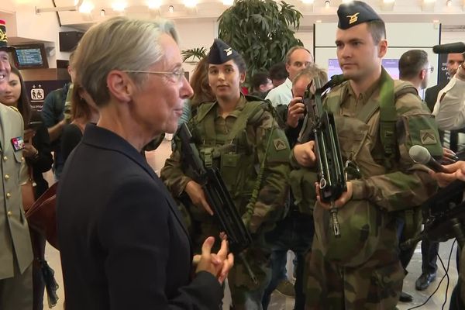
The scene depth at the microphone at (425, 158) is 2.18 m.
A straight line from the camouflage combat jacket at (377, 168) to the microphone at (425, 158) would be 0.43 m long.
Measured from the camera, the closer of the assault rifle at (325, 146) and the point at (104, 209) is the point at (104, 209).
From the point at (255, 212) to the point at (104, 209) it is 1.36 m.
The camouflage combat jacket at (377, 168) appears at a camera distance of 2.60 m.
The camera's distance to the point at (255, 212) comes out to 2.97 m.
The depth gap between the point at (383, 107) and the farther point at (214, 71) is 0.60 m.
